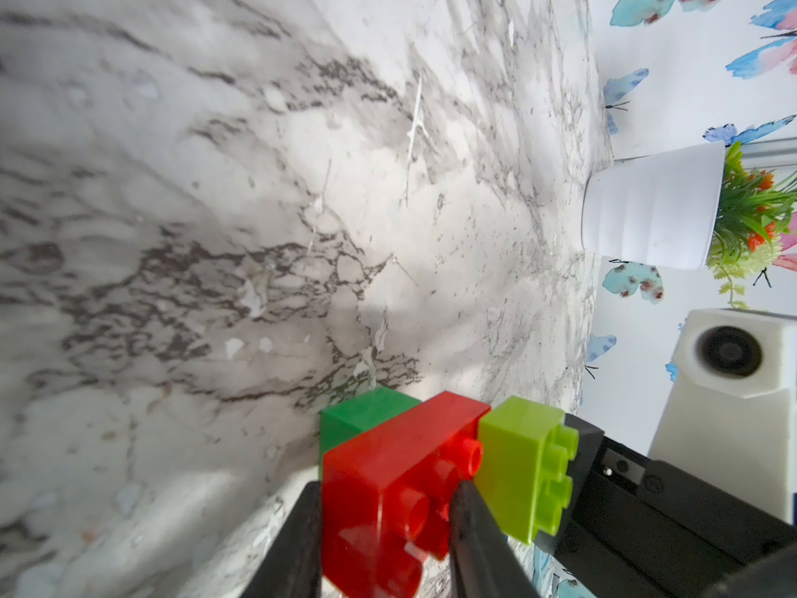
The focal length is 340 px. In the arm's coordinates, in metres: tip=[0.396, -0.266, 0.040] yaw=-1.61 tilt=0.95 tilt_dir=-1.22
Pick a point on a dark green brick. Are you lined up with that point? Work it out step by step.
Dark green brick: at (358, 419)
Spot straight below the gripper: (317, 459)
Error right in the image ~ 0.003 m
Error up in the image ~ 0.017 m
Image right, in the arm's axes = (cos(yaw), sin(yaw)) = (cos(-1.61), sin(-1.61)) = (-0.039, -0.999)
Image up, in the arm's axes = (-sin(yaw), cos(yaw)) = (0.999, -0.039)
Move = error right * image right + error up * image up = 0.003 * (-0.039, -0.999) + 0.017 * (0.999, -0.039) = (0.017, -0.004) m
New position = tip + move = (0.396, -0.266) + (0.017, -0.004) = (0.413, -0.270) m
Distance to move = sqrt(0.017**2 + (-0.004)**2) = 0.017 m
Lined up (within 0.02 m)? 0.017 < 0.02, so yes
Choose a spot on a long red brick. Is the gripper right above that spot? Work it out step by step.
Long red brick: at (394, 467)
Spot straight below the gripper: (317, 459)
Error right in the image ~ -0.011 m (measured parallel to the ground, though from here the point appears right of the landing spot)
Error up in the image ~ 0.019 m (measured parallel to the ground, though from here the point appears below the landing spot)
Image right, in the arm's axes = (cos(yaw), sin(yaw)) = (cos(-1.61), sin(-1.61)) = (-0.039, -0.999)
Image up, in the arm's axes = (-sin(yaw), cos(yaw)) = (0.999, -0.039)
Move = error right * image right + error up * image up = -0.011 * (-0.039, -0.999) + 0.019 * (0.999, -0.039) = (0.019, 0.010) m
New position = tip + move = (0.396, -0.266) + (0.019, 0.010) = (0.415, -0.256) m
Distance to move = sqrt(0.019**2 + 0.010**2) = 0.021 m
Lined up (within 0.02 m)? 0.021 >= 0.02, so no
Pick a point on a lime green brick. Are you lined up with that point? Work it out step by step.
Lime green brick: at (520, 467)
Spot straight below the gripper: (317, 459)
Error right in the image ~ 0.022 m
Error up in the image ~ 0.010 m (measured parallel to the ground, though from here the point appears below the landing spot)
Image right, in the arm's axes = (cos(yaw), sin(yaw)) = (cos(-1.61), sin(-1.61)) = (-0.039, -0.999)
Image up, in the arm's axes = (-sin(yaw), cos(yaw)) = (0.999, -0.039)
Move = error right * image right + error up * image up = 0.022 * (-0.039, -0.999) + 0.010 * (0.999, -0.039) = (0.009, -0.022) m
New position = tip + move = (0.396, -0.266) + (0.009, -0.022) = (0.405, -0.288) m
Distance to move = sqrt(0.009**2 + (-0.022)**2) = 0.024 m
Lined up (within 0.02 m)? 0.024 >= 0.02, so no
